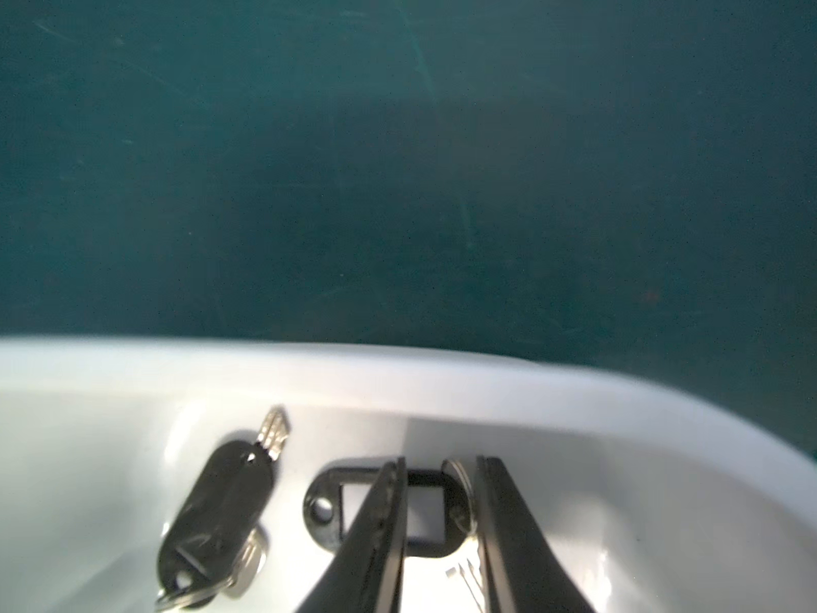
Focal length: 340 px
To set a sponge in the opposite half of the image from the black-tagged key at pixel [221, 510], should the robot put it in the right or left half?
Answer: right
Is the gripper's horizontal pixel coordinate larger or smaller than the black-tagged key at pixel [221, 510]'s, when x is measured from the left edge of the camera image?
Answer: larger
